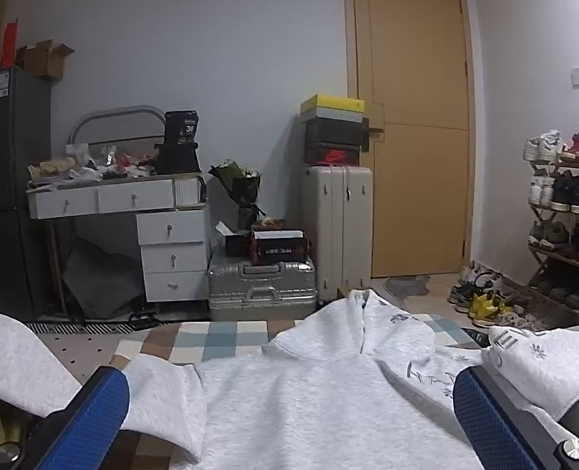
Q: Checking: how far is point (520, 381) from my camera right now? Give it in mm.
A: 454
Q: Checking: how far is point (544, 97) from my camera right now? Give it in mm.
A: 1714
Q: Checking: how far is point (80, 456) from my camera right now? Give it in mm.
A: 73
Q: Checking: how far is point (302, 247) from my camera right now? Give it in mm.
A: 1657
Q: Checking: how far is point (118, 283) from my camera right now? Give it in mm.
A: 1852
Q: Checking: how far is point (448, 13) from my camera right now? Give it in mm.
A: 2201
